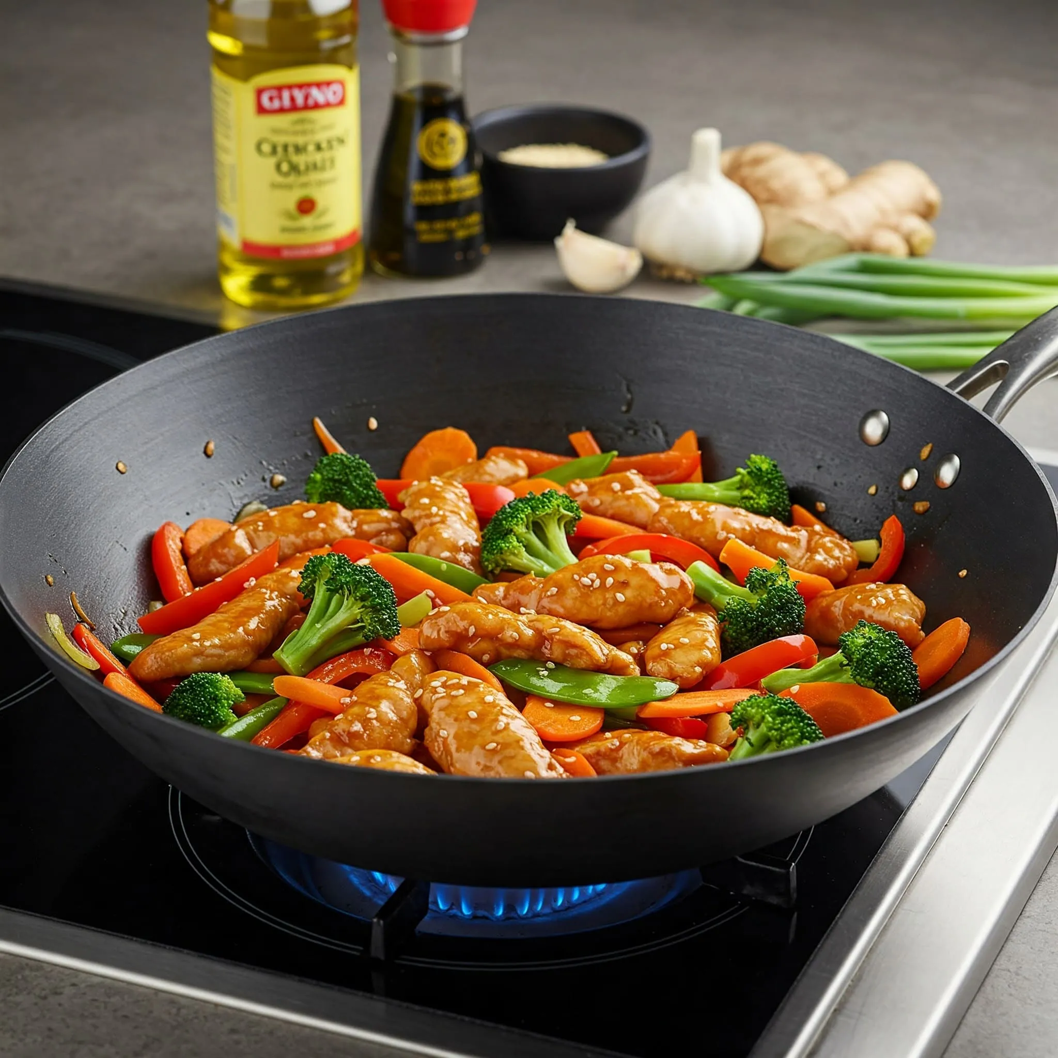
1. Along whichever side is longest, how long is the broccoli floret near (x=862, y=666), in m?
~0.050 metres.
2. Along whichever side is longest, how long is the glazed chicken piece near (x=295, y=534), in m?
~0.080 metres.
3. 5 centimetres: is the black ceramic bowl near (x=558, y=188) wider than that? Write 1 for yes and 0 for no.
1
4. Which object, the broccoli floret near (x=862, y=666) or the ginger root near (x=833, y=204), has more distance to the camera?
The ginger root.
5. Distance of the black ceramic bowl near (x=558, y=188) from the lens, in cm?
~104.5 centimetres.
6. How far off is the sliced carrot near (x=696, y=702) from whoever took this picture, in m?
~0.677 metres.
